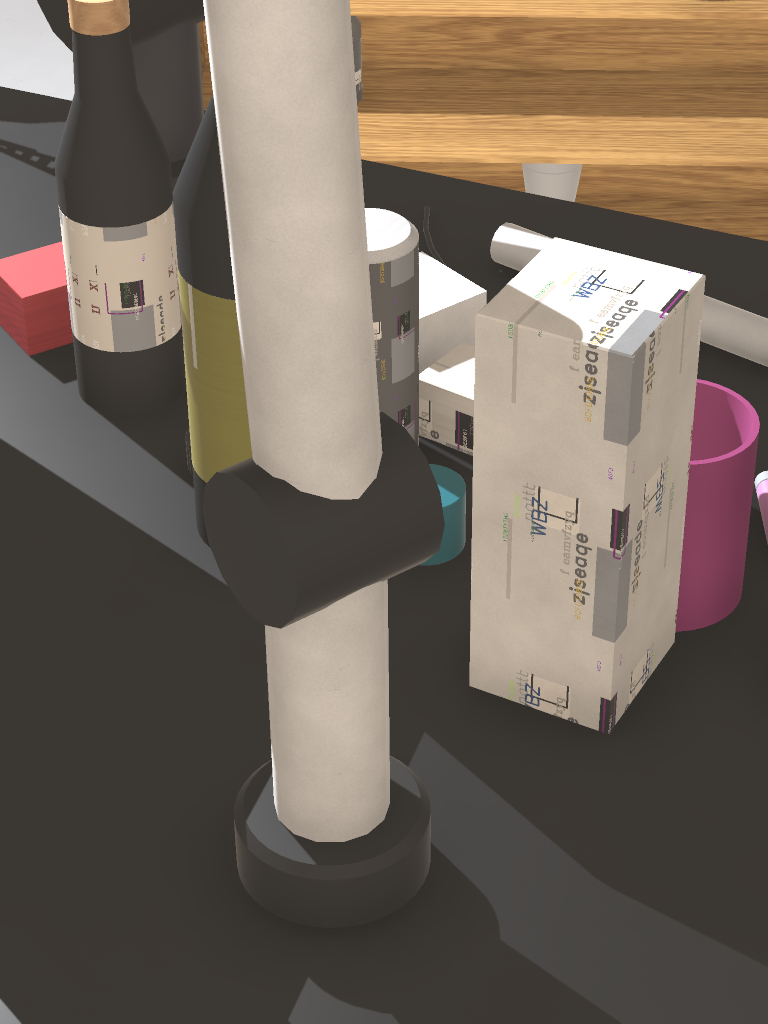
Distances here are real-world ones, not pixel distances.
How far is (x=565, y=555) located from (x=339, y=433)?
0.647ft

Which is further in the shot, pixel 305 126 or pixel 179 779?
pixel 179 779

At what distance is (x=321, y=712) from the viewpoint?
85.3 cm

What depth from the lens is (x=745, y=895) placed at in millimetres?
915

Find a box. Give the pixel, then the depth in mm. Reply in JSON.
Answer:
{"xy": [581, 478], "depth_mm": 925}

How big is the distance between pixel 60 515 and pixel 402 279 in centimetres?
21.3

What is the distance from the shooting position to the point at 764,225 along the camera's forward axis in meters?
2.948

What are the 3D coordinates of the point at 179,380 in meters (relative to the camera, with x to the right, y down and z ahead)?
(-0.112, -0.072, 1.221)

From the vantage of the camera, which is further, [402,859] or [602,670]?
[602,670]

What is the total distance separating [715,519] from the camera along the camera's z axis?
3.350 feet

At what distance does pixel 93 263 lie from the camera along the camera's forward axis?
1160mm

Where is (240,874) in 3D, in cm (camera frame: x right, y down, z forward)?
(-5.9, 14.9, 91.8)

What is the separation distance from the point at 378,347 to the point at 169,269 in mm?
138

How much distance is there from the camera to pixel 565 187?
9.543 ft

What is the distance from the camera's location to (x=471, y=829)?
3.110ft

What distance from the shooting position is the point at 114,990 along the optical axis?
87.6cm

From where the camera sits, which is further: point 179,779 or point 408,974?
point 179,779

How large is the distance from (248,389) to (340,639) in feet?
0.349
